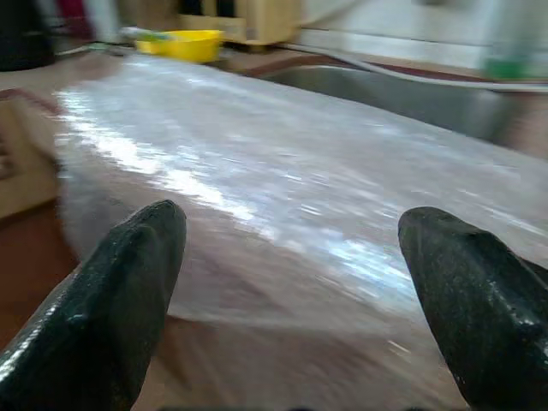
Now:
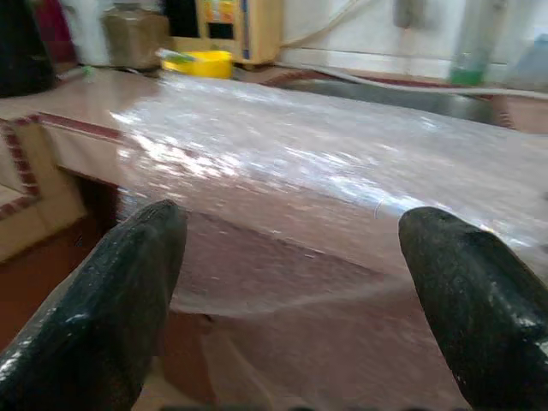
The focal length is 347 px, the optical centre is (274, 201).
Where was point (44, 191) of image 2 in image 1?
[19, 165]
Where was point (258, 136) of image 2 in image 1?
[168, 129]
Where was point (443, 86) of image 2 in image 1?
[471, 79]
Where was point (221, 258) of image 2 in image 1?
hidden
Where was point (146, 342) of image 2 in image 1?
on the gripper
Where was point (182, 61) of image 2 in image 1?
[156, 40]
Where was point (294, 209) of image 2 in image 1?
hidden
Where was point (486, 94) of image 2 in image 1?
[521, 91]
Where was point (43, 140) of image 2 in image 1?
[15, 116]
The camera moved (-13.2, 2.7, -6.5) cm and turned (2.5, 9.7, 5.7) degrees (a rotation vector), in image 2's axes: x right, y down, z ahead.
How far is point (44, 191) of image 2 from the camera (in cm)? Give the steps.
In image 1: (19, 165)
Lens distortion: small
Corrected for the turn = (19, 165) rotated by (-2.5, -9.7, -5.7) degrees = (-87, 208)
Shift in x = -87 - 44 = -131 px
Pixels from centre = -87 - 274 = -361 px
Depth = (focal length × move right - pixels from centre × move ahead) / shift = (347 × (-13.2) - (-361) × (-6.5)) / (-131) = (-4580.4 - 2346.5) / (-131) = -6926.9 / (-131) = 52.9 cm
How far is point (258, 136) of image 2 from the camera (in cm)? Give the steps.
In image 1: (168, 129)
Lens distortion: small
Corrected for the turn = (168, 129) rotated by (-2.5, -9.7, -5.7) degrees = (94, 155)
Shift in x = 94 - 258 = -164 px
Pixels from centre = 94 - 274 = -180 px
Depth = (focal length × move right - pixels from centre × move ahead) / shift = (347 × (-13.2) - (-180) × (-6.5)) / (-164) = (-4580.4 - 1170) / (-164) = -5750.4 / (-164) = 35.1 cm
